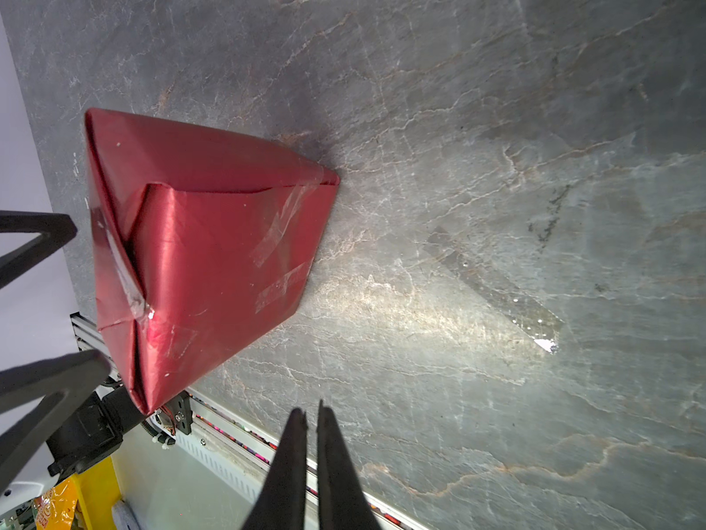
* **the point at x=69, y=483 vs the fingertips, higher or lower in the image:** lower
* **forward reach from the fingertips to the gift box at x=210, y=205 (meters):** 0.066
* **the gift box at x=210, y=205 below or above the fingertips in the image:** above
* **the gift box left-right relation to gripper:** left
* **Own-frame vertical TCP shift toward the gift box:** up
